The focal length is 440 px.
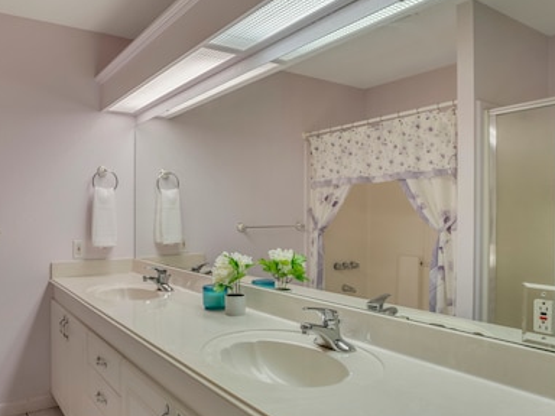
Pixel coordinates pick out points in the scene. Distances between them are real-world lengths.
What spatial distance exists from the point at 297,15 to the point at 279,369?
3.91 ft

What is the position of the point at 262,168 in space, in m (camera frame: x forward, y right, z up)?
(2.02, -0.08, 0.18)

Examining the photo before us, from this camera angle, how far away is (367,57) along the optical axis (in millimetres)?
1544

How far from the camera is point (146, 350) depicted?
4.49 ft

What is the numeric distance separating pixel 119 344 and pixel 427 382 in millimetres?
1087

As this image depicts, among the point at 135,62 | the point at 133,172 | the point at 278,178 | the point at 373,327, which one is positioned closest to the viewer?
the point at 373,327

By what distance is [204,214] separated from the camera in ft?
7.78

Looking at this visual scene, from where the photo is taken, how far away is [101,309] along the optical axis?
5.94 ft

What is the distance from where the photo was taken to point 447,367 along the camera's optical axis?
4.02 feet

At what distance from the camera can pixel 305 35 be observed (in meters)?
1.59

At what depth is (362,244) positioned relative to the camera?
1.56m

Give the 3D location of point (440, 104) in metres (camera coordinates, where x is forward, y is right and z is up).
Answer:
(1.34, 0.48, 0.31)

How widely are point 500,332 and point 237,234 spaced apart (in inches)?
48.2

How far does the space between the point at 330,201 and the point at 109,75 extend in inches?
70.2

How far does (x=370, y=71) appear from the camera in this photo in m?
1.54

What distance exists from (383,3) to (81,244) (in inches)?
89.4

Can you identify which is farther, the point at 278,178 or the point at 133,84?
the point at 133,84

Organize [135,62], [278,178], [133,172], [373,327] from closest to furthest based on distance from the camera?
[373,327]
[278,178]
[135,62]
[133,172]

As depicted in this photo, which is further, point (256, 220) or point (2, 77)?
point (2, 77)

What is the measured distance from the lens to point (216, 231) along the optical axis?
2.27 meters

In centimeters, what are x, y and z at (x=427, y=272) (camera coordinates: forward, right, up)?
(137, 45, -20)

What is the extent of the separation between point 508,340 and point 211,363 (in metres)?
0.77

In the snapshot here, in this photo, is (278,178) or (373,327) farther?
(278,178)
